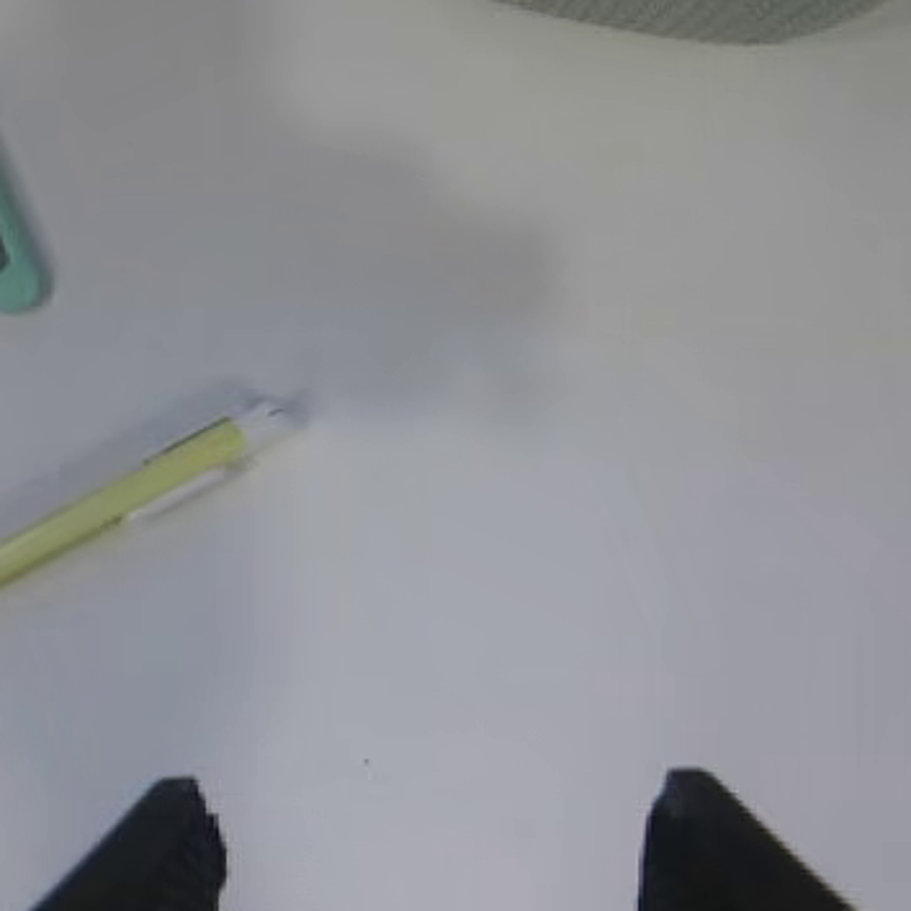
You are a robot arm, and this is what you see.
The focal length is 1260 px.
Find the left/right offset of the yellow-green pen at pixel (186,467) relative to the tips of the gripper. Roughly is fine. Left by 5 centimeters
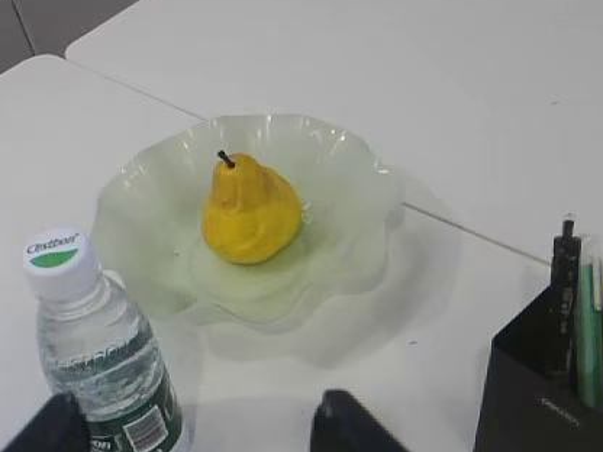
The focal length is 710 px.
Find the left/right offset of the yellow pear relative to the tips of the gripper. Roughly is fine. Right by 5 centimeters
